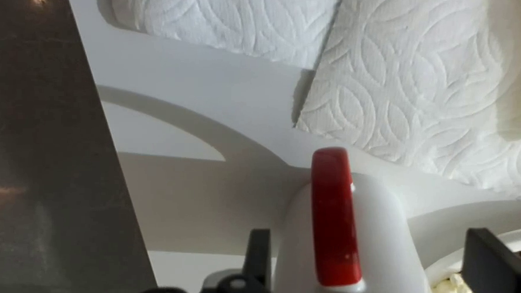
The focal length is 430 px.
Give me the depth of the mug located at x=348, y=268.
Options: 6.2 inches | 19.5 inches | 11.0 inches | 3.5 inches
6.2 inches
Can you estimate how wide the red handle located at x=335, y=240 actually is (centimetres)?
1.5 centimetres
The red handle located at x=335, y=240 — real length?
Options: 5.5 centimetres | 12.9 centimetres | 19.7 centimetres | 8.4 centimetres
5.5 centimetres
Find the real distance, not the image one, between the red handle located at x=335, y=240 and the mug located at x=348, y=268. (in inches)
0.5 inches
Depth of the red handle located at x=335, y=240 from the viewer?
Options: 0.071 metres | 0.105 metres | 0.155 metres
0.155 metres
